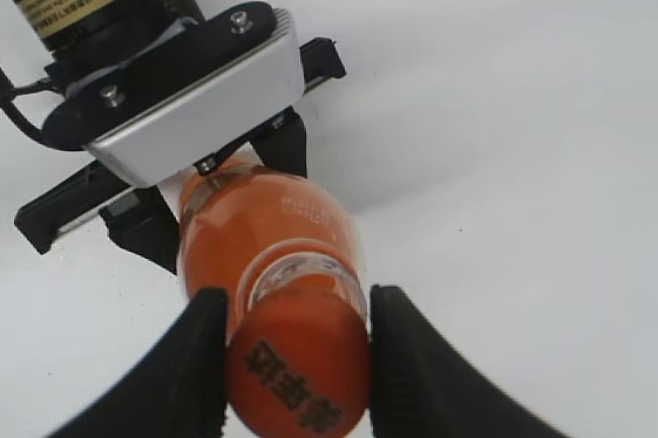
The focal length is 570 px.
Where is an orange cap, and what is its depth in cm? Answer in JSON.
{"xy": [299, 355], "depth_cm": 9.9}
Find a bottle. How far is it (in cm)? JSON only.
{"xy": [269, 238], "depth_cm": 14.6}
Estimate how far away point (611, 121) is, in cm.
37.8
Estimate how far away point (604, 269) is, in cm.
39.0
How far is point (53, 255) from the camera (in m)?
0.346
